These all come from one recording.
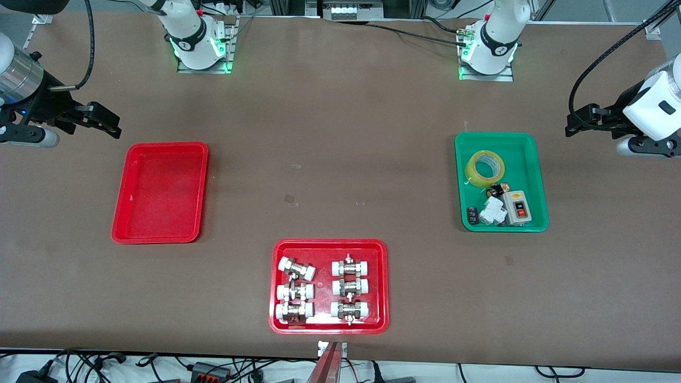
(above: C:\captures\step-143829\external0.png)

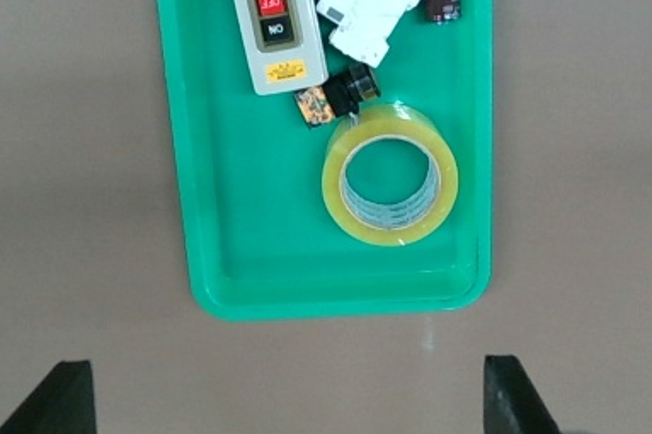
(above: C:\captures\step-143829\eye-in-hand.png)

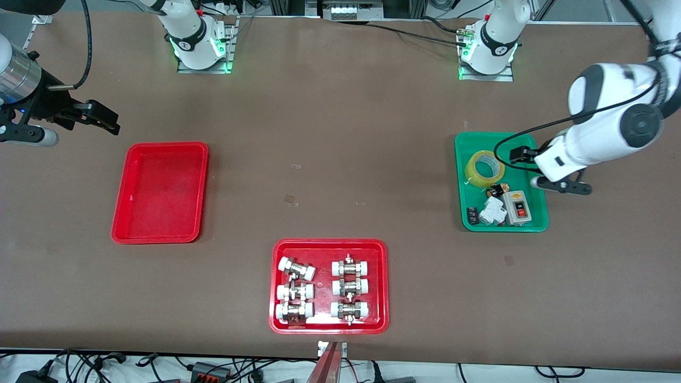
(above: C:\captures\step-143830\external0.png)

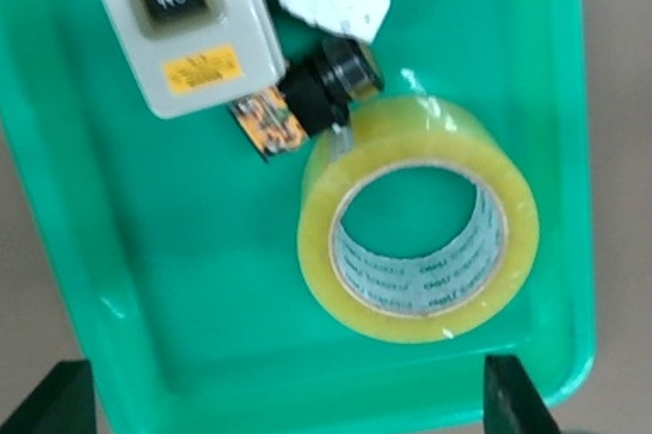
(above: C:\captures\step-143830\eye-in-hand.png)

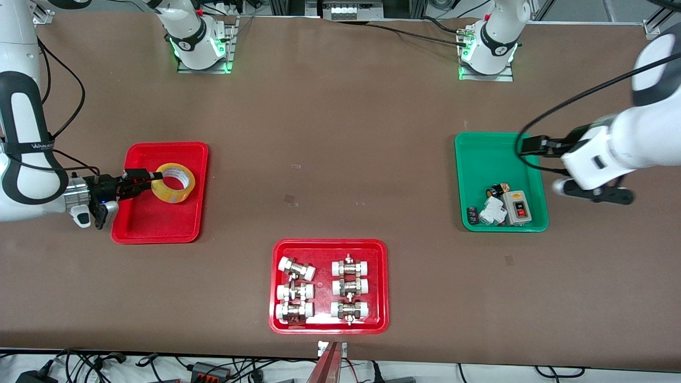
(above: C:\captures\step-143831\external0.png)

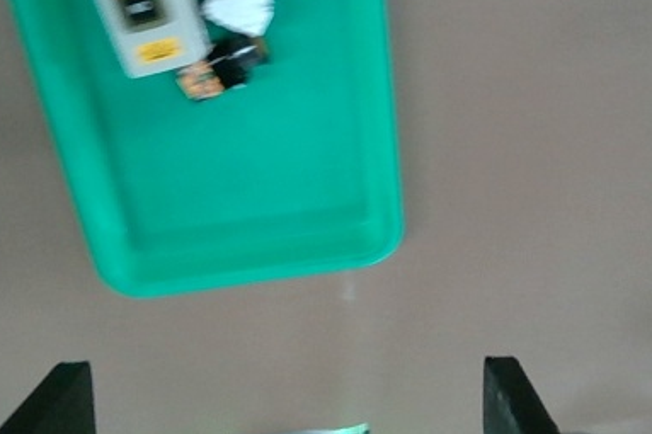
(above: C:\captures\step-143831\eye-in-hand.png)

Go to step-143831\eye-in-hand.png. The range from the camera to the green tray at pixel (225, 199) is 0.577 m.
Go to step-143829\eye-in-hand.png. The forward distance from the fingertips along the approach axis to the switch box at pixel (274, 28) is 0.345 m.
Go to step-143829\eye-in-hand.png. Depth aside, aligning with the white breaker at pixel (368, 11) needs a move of 0.037 m right and 0.117 m up.
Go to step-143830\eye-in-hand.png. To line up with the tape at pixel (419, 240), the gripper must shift right.
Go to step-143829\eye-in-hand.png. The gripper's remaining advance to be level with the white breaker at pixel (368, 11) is 0.361 m.
